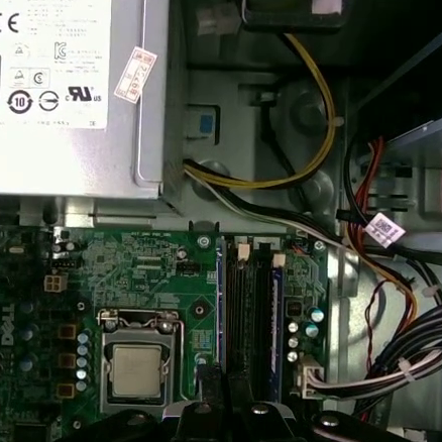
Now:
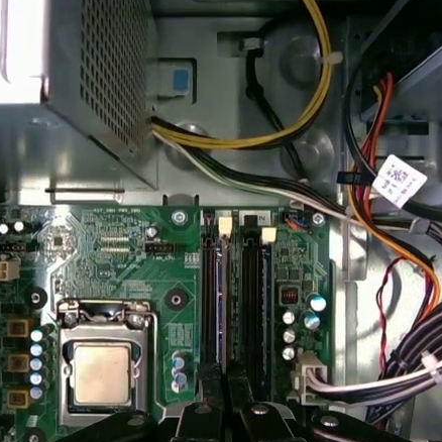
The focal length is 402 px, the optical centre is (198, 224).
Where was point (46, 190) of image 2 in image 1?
[90, 214]
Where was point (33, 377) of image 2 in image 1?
[79, 373]
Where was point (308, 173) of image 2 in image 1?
[311, 205]
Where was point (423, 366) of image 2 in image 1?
[399, 369]
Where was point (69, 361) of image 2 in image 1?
[109, 360]
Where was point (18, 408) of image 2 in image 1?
[65, 398]
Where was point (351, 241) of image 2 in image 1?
[346, 264]
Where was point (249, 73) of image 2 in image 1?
[264, 120]
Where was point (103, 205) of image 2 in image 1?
[139, 229]
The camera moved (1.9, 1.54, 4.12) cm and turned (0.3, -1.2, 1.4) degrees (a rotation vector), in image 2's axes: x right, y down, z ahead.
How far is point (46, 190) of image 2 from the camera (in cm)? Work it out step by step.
Same point in image 1: (90, 214)
Lens distortion: small
With the camera's turn undone = (90, 214) rotated by (-0.3, 1.2, -1.4) degrees = (99, 219)
Disparity in x = 99 - 46 = 53 px
Pixels from centre = 99 - 198 = -99 px
Depth = (focal length * move right - pixels from centre * move ahead) / disparity = (402 * 1.9 - (-99) * 4.12) / 53 = (763.8 - (-407.88)) / 53 = 1171.68 / 53 = 22.1 cm
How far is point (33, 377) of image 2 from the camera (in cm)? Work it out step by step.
Same point in image 1: (79, 373)
Lens distortion: small
With the camera's turn undone = (79, 373) rotated by (-0.3, 1.2, -1.4) degrees = (92, 377)
Disparity in x = 92 - 33 = 59 px
Pixels from centre = 92 - 198 = -106 px
Depth = (focal length * move right - pixels from centre * move ahead) / disparity = (402 * 1.9 - (-106) * 4.12) / 59 = (763.8 - (-436.72)) / 59 = 1200.52 / 59 = 20.3 cm
